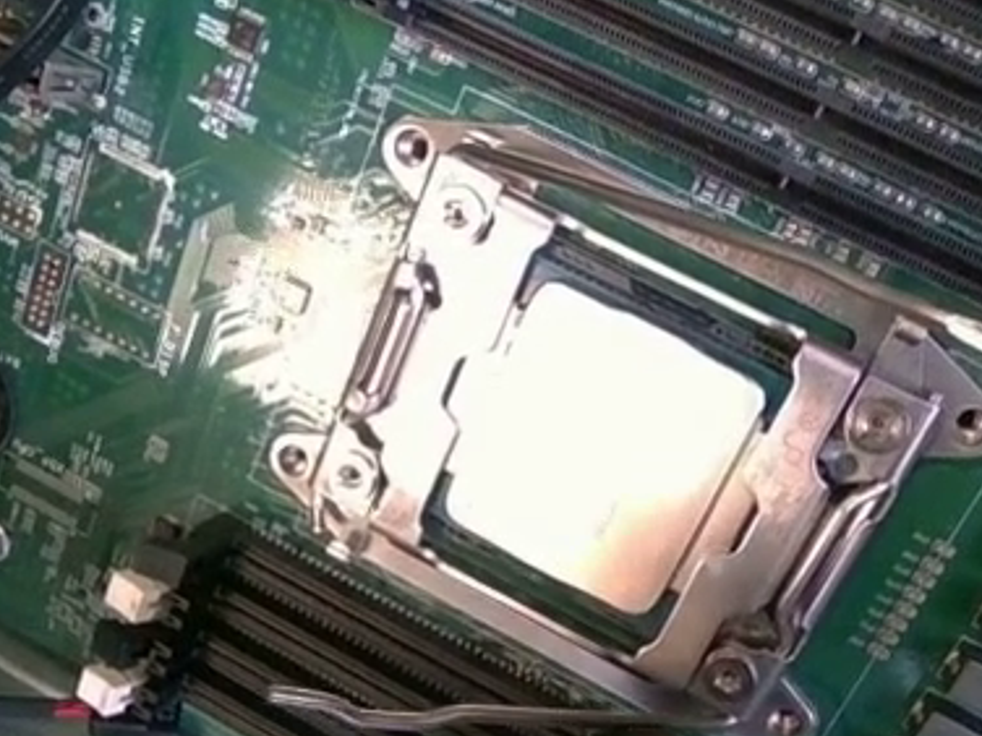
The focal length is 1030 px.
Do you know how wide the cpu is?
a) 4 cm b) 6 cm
a)
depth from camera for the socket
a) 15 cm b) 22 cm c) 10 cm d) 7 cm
a)
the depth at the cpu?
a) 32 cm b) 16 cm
b)
